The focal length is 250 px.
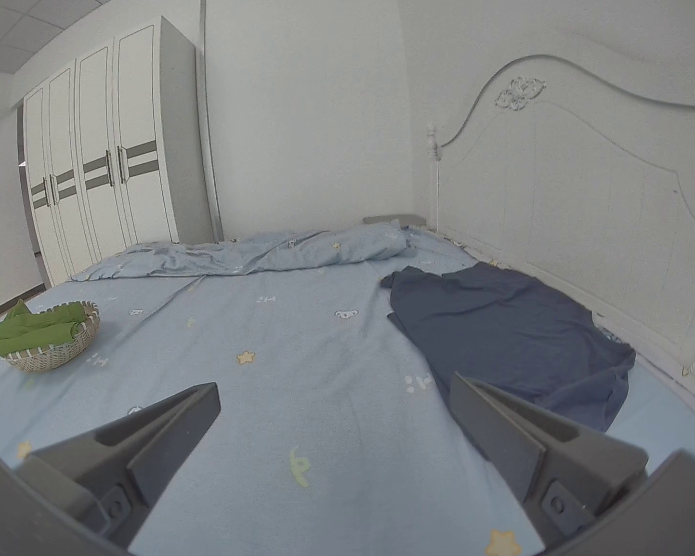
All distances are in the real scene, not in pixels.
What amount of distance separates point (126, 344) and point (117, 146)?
150.4 centimetres

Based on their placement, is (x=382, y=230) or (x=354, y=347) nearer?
(x=354, y=347)

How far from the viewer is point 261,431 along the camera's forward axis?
281 mm

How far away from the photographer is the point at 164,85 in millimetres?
1020

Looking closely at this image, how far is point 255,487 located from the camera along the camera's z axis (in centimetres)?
21.1

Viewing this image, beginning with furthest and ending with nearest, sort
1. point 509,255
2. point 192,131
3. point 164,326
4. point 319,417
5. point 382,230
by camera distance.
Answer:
point 192,131
point 382,230
point 509,255
point 164,326
point 319,417

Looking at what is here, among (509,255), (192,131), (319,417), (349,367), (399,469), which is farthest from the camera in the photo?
(192,131)

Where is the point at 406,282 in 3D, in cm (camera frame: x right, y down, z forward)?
(15.3, 1.1, 64.6)

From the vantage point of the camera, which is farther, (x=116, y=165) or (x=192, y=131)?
(x=192, y=131)

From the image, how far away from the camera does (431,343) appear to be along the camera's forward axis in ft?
1.416

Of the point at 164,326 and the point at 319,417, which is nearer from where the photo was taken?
the point at 319,417

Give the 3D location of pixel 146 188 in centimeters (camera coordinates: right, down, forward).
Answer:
(-122.9, -54.1, 119.1)

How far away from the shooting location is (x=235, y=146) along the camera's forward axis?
161.2cm

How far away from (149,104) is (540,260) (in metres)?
2.020

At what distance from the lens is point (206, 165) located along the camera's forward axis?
161.9cm

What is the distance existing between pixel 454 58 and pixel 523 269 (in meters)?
0.969

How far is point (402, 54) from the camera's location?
4.783ft

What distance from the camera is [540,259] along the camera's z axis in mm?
621

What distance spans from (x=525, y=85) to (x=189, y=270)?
1.291 m

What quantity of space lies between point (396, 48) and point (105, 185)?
2309 millimetres

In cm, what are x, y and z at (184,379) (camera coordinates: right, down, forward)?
(-27.1, 17.7, 35.7)

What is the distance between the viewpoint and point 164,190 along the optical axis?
3.981ft

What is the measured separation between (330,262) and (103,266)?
3.632ft
